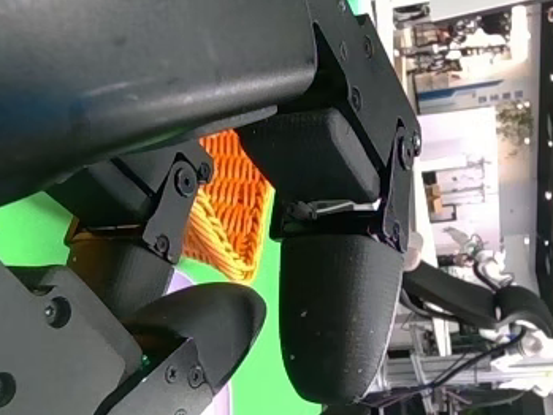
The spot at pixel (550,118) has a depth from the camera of 200.0 inches.
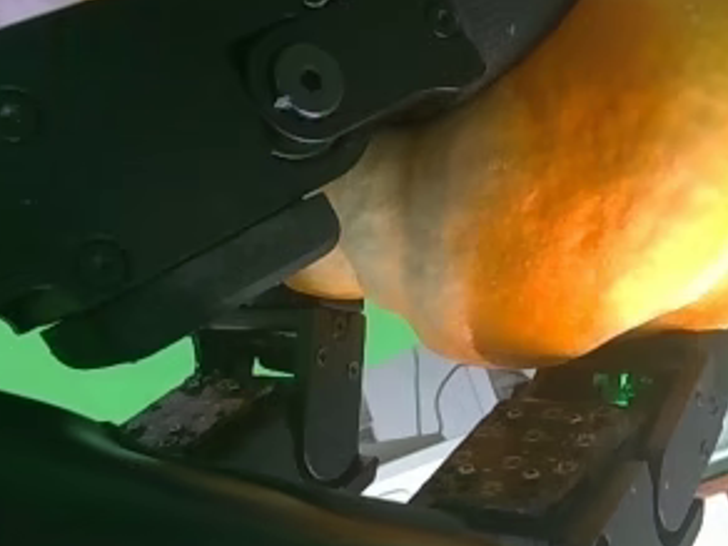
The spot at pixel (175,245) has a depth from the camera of 3.1 inches.
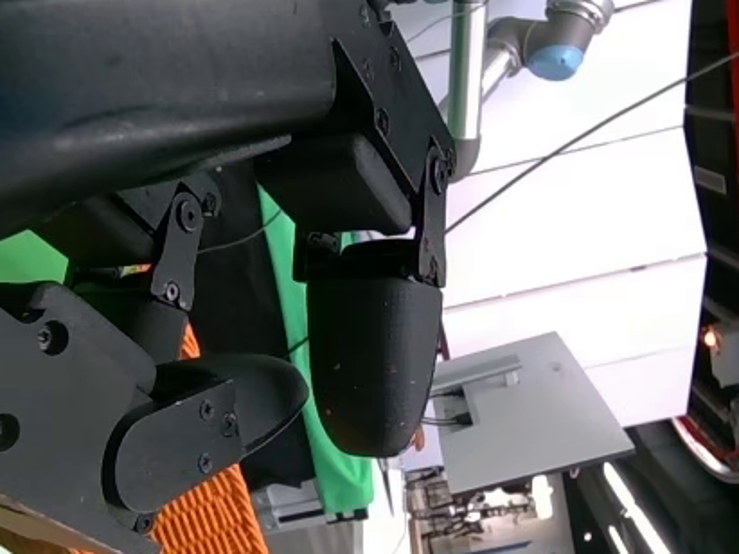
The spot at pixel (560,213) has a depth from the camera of 80.0 inches.
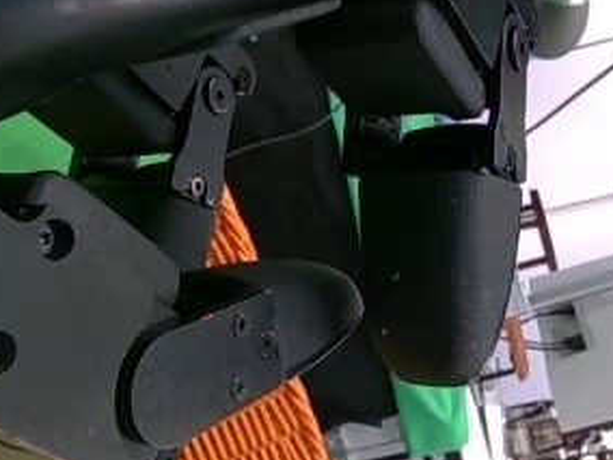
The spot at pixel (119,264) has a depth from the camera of 4.0 inches.
